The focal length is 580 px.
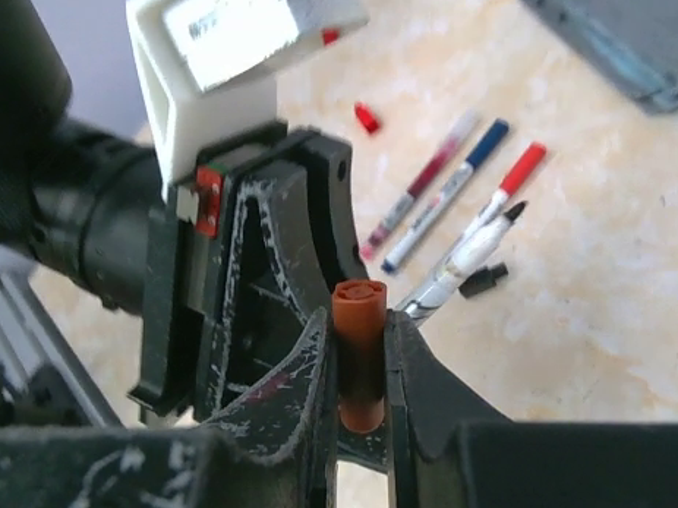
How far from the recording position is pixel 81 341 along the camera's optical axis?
0.595m

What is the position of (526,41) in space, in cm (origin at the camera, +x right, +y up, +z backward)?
(15.0, 17.0, -44.6)

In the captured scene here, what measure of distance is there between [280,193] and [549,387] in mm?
236

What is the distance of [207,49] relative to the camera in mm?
144

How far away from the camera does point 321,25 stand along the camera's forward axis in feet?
0.458

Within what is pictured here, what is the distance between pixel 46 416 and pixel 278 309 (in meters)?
0.432

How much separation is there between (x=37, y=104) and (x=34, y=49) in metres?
0.017

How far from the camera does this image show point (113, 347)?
0.563m

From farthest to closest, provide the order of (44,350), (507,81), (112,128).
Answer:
(112,128) → (44,350) → (507,81)

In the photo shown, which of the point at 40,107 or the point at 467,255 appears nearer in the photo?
the point at 467,255

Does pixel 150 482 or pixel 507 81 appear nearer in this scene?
pixel 150 482

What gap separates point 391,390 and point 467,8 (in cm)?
48.0

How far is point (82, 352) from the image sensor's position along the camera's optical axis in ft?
1.930

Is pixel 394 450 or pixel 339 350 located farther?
pixel 339 350

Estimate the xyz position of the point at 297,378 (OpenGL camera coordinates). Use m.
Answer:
(-0.007, -0.021, -0.100)

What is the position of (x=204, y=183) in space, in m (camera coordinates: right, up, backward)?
(-0.037, 0.020, -0.162)

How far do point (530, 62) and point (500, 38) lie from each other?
43 millimetres

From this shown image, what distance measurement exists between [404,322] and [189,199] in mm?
69

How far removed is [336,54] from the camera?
22.44 inches

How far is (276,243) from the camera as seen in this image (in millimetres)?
165

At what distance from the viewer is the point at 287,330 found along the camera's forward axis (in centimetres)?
19.0

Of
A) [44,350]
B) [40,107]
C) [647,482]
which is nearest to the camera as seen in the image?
[647,482]

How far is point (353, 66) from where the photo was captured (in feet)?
1.796
